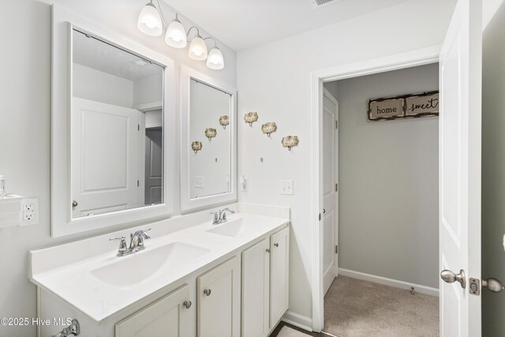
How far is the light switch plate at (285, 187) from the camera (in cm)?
206.8
